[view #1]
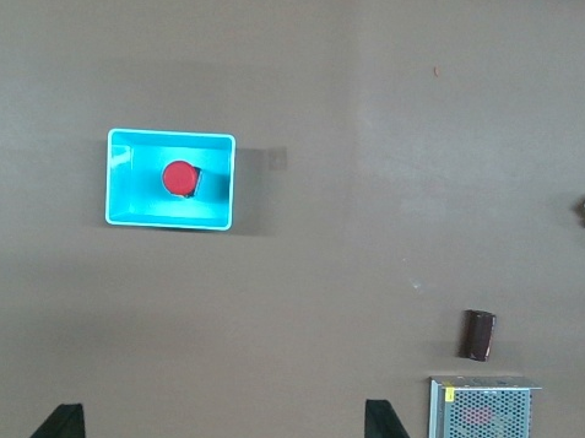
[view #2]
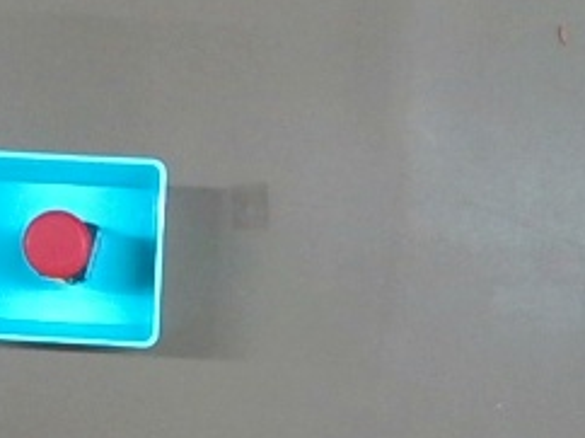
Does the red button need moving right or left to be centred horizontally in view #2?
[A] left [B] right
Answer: B
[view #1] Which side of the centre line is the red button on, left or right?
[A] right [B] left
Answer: B
